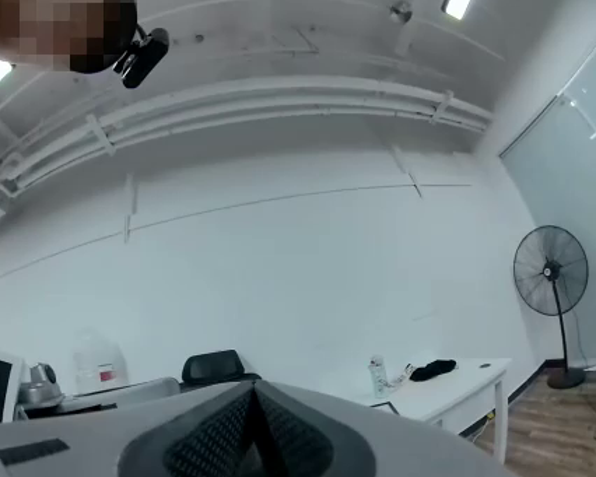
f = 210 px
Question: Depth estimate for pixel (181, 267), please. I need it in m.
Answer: ~1.235 m

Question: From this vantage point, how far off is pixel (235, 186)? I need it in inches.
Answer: ~62.6 in

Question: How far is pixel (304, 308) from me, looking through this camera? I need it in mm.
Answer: ~1261 mm

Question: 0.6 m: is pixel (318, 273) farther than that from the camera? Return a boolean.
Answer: true

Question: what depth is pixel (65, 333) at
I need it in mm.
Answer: ~844 mm

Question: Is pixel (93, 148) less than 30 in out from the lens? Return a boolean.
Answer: false

